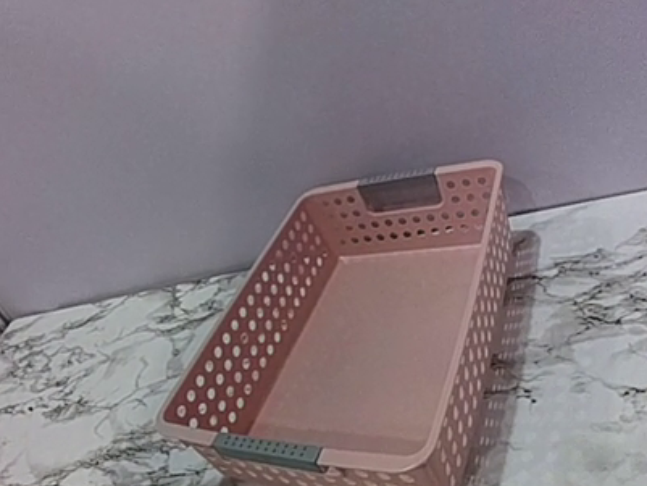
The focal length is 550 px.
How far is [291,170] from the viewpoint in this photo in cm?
56.1

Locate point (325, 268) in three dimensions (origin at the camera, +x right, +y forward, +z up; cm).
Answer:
(0.2, 56.2, -2.6)

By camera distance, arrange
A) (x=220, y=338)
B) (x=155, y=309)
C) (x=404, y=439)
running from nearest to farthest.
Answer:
(x=404, y=439)
(x=220, y=338)
(x=155, y=309)

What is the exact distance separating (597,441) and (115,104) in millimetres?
548

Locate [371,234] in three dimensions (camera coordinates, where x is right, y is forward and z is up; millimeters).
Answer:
(48, 547, 8)

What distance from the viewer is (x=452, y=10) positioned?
42.4 cm

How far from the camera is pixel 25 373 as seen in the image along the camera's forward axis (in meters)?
0.693

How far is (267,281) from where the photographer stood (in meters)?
0.486

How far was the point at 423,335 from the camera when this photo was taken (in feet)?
1.456

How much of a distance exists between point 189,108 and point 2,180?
13.32 inches

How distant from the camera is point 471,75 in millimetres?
454

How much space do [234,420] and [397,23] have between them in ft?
1.172

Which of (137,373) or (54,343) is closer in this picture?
(137,373)

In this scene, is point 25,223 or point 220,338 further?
point 25,223

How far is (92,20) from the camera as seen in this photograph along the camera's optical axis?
49.8 centimetres

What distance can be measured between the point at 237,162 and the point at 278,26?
0.157 m

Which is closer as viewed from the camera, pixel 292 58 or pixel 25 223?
pixel 292 58

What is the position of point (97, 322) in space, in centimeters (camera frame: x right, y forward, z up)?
(-31.7, 72.2, -10.9)

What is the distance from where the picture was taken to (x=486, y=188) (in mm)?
463

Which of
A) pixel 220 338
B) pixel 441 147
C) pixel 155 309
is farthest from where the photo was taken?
pixel 155 309

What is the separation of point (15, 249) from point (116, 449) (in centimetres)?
43.2

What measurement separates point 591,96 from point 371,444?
344 millimetres

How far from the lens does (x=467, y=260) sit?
1.621 feet
